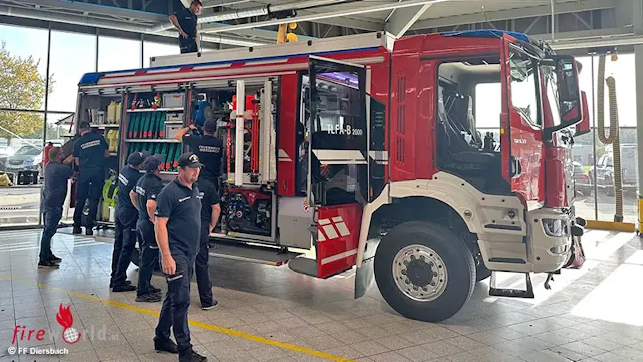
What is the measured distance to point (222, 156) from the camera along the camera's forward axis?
636 centimetres

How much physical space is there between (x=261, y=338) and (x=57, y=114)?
34.0 ft

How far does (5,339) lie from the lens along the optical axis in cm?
432

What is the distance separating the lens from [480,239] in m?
4.70

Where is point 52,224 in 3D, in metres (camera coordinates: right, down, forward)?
(-4.07, 0.66, 7.04)

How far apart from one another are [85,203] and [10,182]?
232 inches

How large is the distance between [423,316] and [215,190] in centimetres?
258

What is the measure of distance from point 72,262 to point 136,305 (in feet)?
9.53

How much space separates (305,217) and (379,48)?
86.4 inches

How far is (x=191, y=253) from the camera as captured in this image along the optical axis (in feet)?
12.6

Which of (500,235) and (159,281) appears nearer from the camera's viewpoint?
(500,235)

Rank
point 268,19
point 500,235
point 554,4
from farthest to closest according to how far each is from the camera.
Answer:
1. point 554,4
2. point 268,19
3. point 500,235

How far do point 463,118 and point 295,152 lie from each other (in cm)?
206

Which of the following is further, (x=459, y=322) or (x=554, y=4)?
(x=554, y=4)

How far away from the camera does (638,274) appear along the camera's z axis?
7082 mm

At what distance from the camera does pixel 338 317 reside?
5164 mm

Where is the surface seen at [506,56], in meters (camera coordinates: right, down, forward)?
(1.79, -1.20, 4.49)

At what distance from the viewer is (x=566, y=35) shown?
11.1 metres

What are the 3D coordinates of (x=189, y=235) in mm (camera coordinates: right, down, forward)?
(-1078, 441, 3801)

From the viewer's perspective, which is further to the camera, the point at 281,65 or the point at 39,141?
the point at 39,141

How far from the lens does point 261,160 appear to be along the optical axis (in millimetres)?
5887

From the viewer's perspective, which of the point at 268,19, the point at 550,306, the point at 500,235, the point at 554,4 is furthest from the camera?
the point at 554,4

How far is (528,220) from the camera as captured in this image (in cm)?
454
